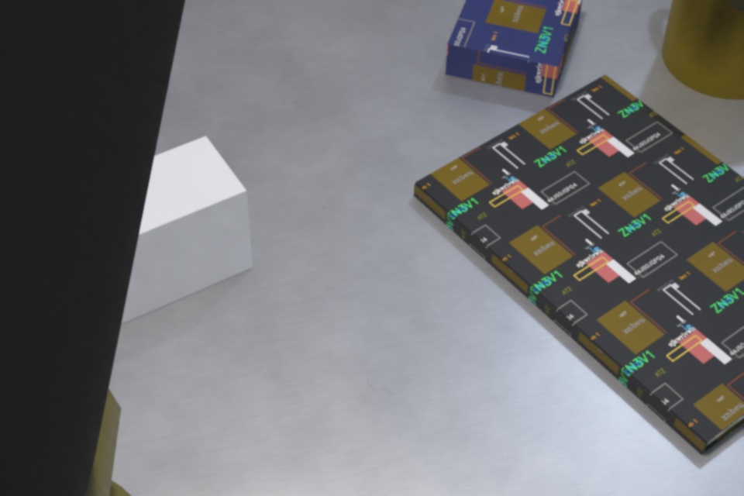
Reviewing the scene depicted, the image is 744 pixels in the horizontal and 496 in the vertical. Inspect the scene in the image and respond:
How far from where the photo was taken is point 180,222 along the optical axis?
76.8 centimetres

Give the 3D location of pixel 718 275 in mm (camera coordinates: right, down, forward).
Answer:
(204, 16, 815)

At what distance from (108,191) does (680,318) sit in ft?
1.474

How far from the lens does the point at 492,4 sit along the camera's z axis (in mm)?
954

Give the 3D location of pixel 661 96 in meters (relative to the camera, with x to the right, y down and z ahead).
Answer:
(0.196, -0.103, 0.936)

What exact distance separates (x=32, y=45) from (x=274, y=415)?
1.350 ft

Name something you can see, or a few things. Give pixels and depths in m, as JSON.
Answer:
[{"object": "book", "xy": [617, 246], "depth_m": 0.829}]

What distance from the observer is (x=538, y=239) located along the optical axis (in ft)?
2.731

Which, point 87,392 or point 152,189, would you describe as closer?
point 87,392

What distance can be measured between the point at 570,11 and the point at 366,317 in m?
0.286

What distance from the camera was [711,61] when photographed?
3.007 feet

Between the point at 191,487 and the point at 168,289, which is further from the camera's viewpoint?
the point at 168,289

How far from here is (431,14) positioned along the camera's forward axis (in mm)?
991

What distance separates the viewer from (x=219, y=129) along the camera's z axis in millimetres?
909

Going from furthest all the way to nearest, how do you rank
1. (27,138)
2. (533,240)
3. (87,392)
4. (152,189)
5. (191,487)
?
(533,240)
(152,189)
(191,487)
(87,392)
(27,138)

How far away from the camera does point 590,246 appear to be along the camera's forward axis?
2.720 feet

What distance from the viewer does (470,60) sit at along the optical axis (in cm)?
93.1

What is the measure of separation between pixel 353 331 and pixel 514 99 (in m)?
0.226
